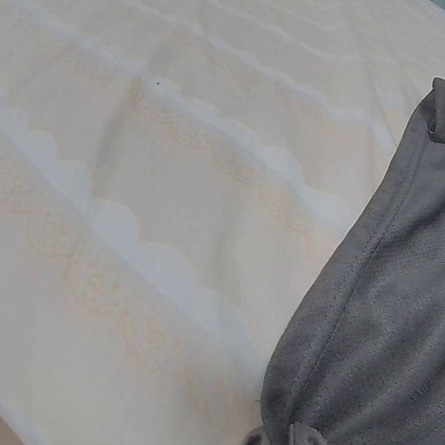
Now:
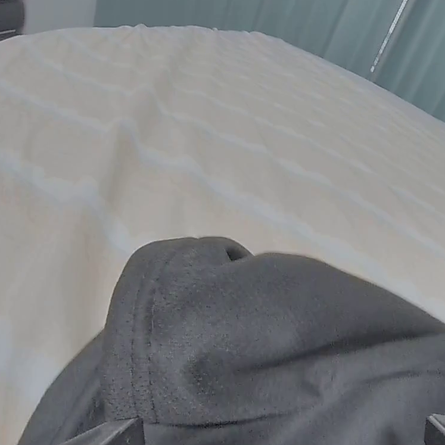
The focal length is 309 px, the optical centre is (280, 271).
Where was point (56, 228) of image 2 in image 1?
[346, 76]
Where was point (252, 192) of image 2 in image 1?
hidden
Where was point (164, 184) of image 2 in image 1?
[388, 71]
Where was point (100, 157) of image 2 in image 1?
[345, 45]
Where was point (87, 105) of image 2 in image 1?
[303, 9]
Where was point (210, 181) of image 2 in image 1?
[410, 77]
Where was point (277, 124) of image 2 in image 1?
[428, 53]
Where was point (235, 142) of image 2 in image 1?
[411, 58]
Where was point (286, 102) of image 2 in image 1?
[427, 38]
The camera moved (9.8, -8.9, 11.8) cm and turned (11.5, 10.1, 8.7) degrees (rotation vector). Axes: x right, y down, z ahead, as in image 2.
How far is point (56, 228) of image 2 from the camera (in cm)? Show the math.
In image 1: (346, 76)
Lens distortion: too large to triangulate
Estimated depth: about 12.7 cm
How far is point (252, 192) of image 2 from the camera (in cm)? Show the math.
In image 1: hidden, so can't triangulate
Estimated depth: about 20.4 cm
